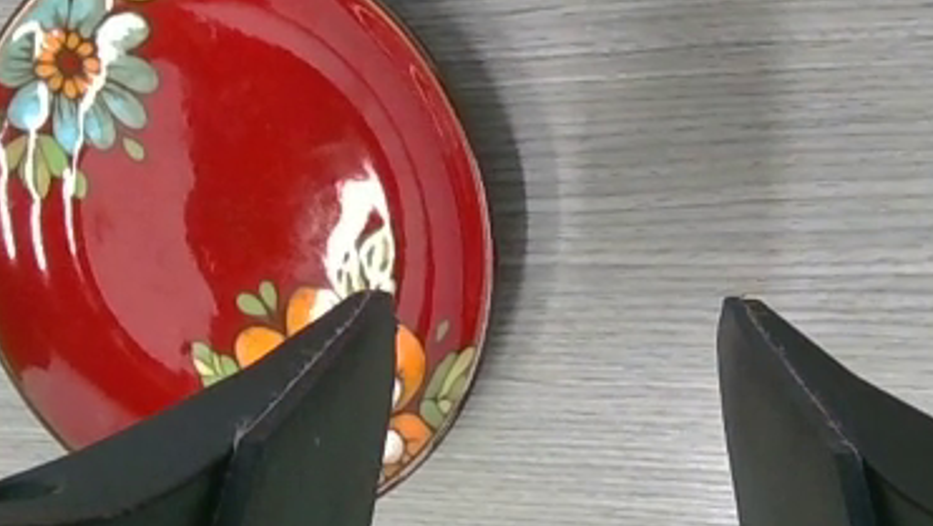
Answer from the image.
Please say distance from gripper finger tip until the dark red flowered plate at (202, 187). [inches]
roughly 5.9 inches

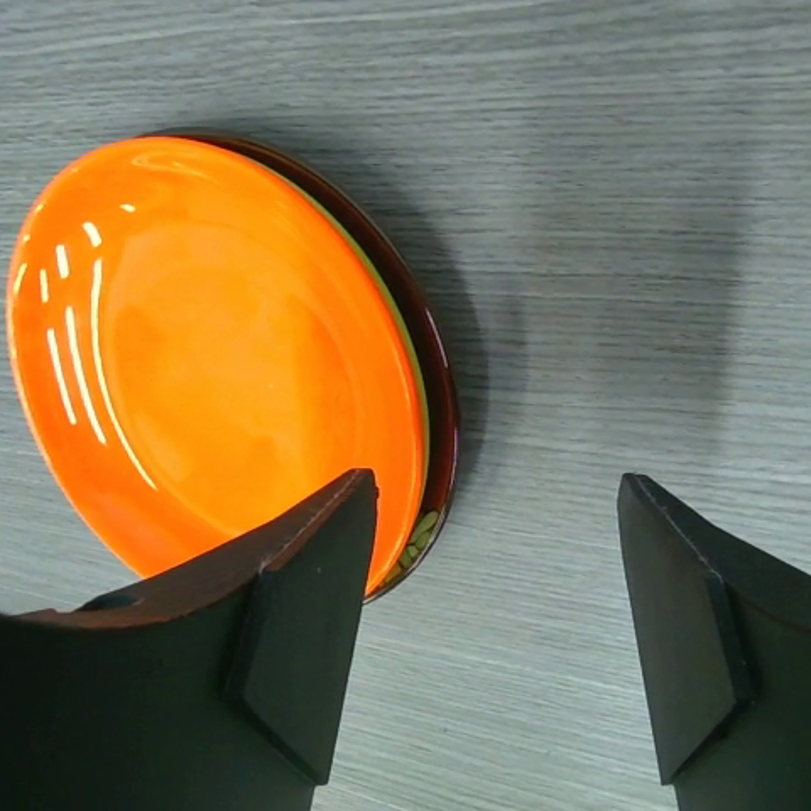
Please say distance from gripper finger tip until the dark red plate at (441, 389). [inches]
roughly 1.5 inches

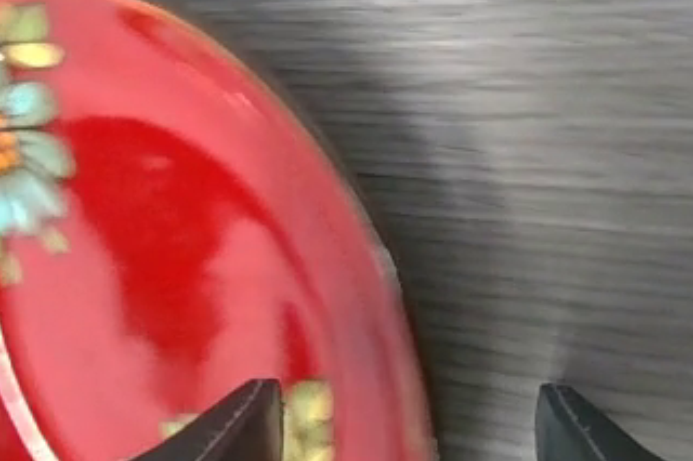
Please say distance from gripper finger tip until the dark red flowered plate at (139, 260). [inches]
roughly 2.8 inches

